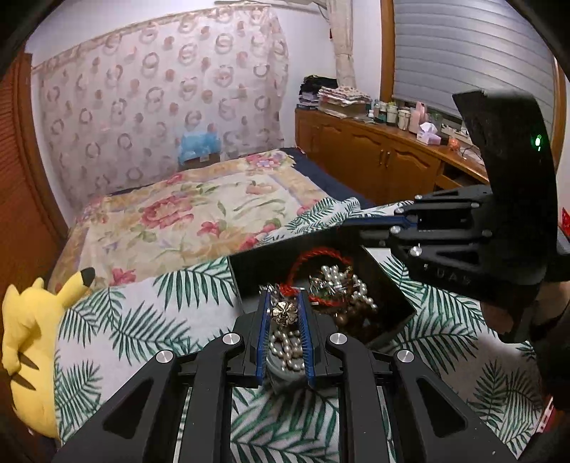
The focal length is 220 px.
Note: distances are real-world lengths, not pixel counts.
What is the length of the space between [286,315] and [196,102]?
195.0 cm

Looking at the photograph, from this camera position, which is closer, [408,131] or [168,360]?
[168,360]

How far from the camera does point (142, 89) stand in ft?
3.766

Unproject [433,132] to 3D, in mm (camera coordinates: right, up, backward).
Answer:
(917, 679, -992)

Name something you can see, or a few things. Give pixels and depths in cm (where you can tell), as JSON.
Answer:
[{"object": "wooden dresser", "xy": [374, 157], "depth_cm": 133.7}, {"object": "red cord bracelet", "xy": [314, 260]}, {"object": "yellow Pikachu plush", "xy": [32, 338]}, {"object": "leaf cloth", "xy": [160, 321], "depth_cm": 20.3}, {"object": "gold flower brooch", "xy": [284, 312], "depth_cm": 18.9}, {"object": "black open box", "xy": [249, 274], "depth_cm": 21.7}]

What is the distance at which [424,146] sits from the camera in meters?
0.970

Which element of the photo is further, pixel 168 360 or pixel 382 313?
pixel 382 313

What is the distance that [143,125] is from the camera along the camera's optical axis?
1340 millimetres

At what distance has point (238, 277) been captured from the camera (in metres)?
0.213

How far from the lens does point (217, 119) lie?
1656 millimetres

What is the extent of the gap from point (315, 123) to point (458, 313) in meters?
1.930

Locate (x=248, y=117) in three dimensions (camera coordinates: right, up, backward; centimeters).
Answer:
(-33.3, 113.5, -174.5)

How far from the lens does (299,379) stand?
12.2cm

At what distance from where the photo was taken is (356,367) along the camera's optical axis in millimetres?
62

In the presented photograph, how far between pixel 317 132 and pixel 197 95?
43.84 inches

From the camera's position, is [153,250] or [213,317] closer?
[213,317]

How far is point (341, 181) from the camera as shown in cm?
174.9

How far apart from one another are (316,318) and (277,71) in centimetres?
217.3
